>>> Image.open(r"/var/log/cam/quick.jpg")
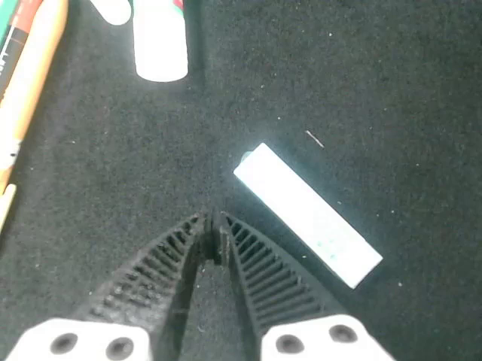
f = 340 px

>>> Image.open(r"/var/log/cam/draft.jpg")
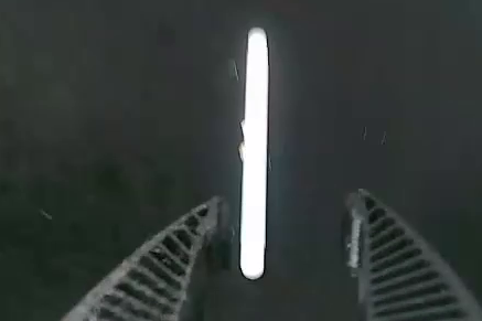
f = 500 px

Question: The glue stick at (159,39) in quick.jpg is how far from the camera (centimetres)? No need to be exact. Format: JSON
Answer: {"estimate_cm": 13}

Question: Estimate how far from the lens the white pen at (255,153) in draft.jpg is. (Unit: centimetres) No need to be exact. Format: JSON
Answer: {"estimate_cm": 28}

